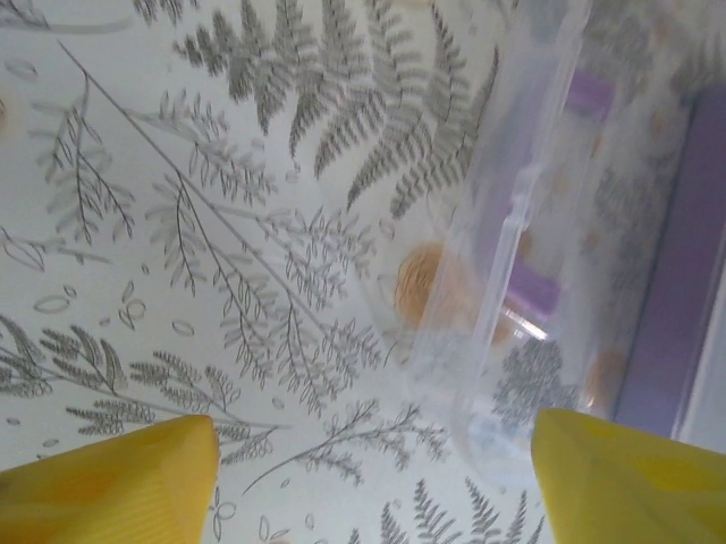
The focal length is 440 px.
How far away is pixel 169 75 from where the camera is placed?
148mm

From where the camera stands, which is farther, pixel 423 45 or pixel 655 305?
pixel 655 305

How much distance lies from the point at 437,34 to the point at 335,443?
184 mm

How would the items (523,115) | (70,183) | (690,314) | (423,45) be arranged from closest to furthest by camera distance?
1. (70,183)
2. (423,45)
3. (523,115)
4. (690,314)

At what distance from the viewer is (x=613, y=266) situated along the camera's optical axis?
262 millimetres

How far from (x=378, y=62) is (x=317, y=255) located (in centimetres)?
8.4

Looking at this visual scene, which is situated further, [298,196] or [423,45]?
[423,45]

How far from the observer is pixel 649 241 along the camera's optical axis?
0.911 feet

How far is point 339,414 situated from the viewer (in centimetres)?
18.6

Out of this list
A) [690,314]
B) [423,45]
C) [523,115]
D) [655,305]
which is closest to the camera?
[423,45]

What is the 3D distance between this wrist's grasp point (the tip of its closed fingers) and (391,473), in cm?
12.2

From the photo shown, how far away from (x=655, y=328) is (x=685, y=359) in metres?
0.026

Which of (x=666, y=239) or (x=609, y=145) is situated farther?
(x=666, y=239)

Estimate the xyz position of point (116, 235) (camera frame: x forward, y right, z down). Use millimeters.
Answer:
(144, -82, -12)

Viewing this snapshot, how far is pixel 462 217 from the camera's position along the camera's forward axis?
0.208 meters

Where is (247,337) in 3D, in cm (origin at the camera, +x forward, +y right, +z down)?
(16.6, -4.5, 2.4)

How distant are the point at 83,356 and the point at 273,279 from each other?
0.067m

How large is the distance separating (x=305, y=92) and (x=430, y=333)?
0.117 metres

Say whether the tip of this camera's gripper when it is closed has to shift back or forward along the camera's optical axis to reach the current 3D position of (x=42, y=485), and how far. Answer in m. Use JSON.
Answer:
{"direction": "back", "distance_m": 0.027}

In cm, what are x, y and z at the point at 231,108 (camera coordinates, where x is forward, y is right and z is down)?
(15.8, -4.8, -5.9)

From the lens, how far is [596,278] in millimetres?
256

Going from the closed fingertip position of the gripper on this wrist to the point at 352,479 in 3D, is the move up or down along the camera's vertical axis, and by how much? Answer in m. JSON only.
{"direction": "down", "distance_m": 0.056}

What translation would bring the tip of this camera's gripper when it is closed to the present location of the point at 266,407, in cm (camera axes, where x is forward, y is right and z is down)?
(7.8, -4.1, 1.8)

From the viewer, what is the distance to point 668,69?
0.275m

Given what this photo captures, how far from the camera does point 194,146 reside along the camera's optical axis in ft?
0.502

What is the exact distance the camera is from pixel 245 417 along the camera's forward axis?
16.8cm

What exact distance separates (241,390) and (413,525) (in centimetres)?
11.1
